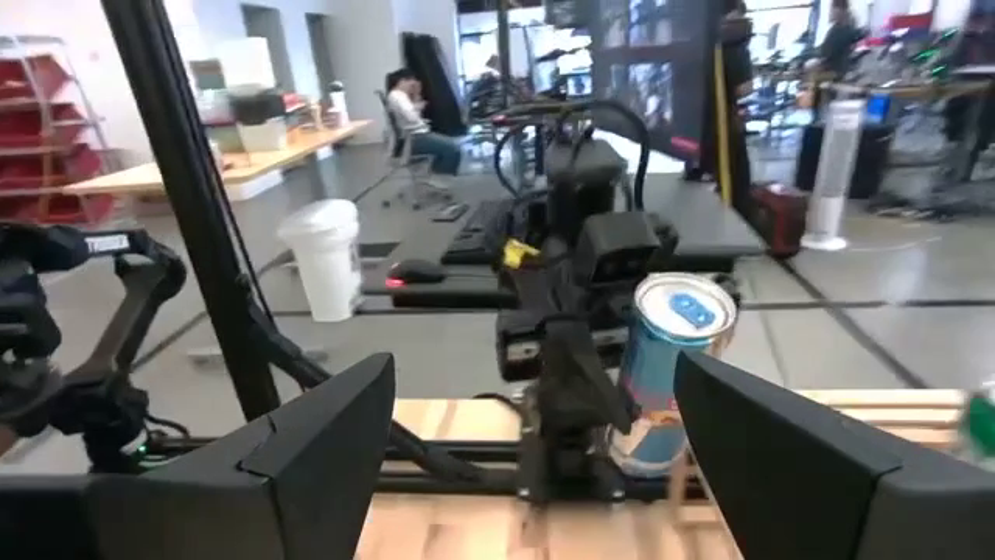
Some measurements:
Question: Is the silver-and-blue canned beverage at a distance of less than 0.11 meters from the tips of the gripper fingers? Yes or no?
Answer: No

